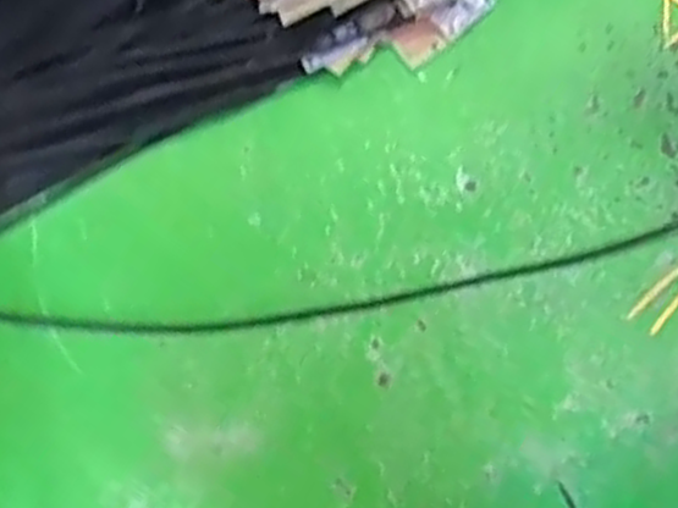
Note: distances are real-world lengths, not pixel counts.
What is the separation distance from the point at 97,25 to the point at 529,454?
0.215 meters

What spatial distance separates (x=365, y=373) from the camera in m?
0.344

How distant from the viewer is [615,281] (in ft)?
1.159

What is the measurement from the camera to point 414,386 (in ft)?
1.129

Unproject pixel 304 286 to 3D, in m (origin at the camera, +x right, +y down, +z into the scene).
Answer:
(-0.012, 0.012, 0.348)

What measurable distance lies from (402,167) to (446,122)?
0.081ft

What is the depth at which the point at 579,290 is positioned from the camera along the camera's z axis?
1.157 feet

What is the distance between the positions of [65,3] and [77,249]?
3.43 inches

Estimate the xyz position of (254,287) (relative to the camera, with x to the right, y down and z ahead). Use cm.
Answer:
(-3.0, 1.2, 34.7)

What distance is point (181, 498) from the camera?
1.096ft

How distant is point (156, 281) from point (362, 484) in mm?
102

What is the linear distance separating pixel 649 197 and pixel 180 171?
6.79 inches

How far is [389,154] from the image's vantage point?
0.356 meters

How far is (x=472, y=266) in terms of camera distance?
352mm

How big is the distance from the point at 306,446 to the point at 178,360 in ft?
0.178

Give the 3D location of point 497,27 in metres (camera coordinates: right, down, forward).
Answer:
(0.060, -0.086, 0.368)

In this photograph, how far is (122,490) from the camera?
335 millimetres

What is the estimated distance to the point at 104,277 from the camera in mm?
344
